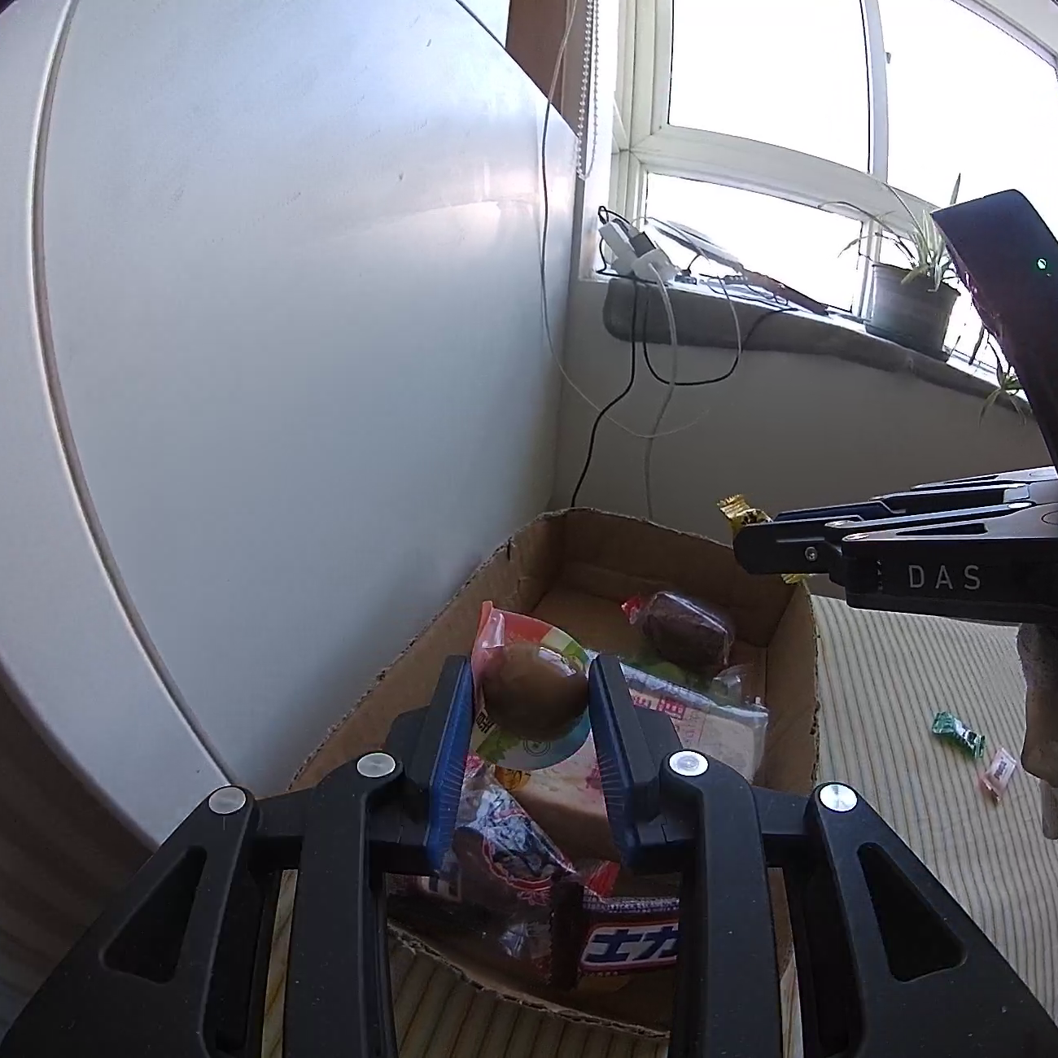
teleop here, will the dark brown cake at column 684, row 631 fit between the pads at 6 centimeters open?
Yes.
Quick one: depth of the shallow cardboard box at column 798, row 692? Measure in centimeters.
Maybe 21.0 centimeters.
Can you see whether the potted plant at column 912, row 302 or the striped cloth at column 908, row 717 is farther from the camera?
That's the potted plant.
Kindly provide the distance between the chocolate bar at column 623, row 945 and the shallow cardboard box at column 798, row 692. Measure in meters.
It comes to 0.146 meters.
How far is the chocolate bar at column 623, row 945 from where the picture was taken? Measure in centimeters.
Estimated at 11.8 centimeters.
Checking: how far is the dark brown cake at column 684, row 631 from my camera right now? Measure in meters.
It's about 0.268 meters away.
